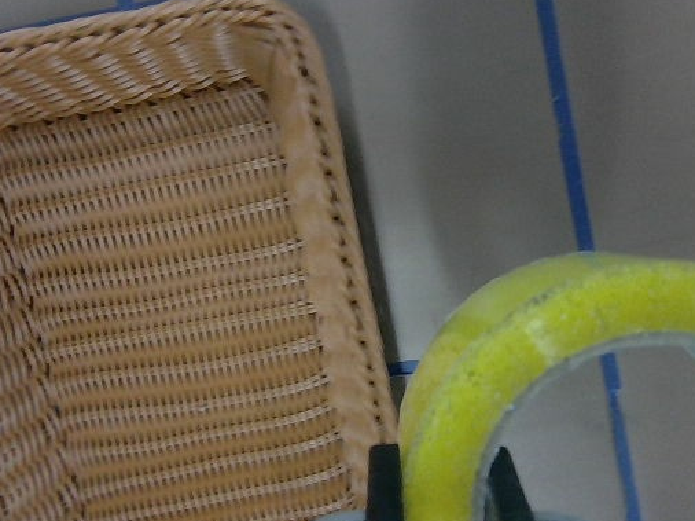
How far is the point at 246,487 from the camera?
40.9 cm

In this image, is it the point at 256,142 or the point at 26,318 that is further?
the point at 26,318

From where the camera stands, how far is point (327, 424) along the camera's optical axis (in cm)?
39.9

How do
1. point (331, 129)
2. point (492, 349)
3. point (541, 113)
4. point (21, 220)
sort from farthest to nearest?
point (21, 220)
point (541, 113)
point (331, 129)
point (492, 349)

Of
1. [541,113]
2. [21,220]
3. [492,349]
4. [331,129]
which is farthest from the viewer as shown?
[21,220]

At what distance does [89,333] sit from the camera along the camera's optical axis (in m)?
0.398

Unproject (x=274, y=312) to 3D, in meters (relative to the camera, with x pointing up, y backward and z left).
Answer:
(-0.032, -0.390, 0.044)

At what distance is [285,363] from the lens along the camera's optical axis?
395 millimetres

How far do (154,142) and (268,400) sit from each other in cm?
16.9

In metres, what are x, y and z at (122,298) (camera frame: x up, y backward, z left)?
(-0.023, -0.395, 0.135)

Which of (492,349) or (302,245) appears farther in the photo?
(302,245)

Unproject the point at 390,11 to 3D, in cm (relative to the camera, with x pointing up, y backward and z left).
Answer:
(14.4, -36.6, -2.5)

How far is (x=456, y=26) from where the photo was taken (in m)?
0.364

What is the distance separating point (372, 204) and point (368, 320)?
0.259ft

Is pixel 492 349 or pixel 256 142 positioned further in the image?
pixel 256 142

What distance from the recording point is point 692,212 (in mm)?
367

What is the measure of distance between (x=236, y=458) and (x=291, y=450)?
0.115 ft

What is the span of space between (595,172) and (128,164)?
27.4 cm

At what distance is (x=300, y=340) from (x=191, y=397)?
7.7 centimetres

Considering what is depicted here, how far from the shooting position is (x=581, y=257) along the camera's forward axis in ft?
0.518

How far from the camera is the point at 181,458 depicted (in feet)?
1.342

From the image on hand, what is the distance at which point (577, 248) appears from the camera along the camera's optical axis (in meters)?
0.375

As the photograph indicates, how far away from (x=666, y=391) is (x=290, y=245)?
24.8cm
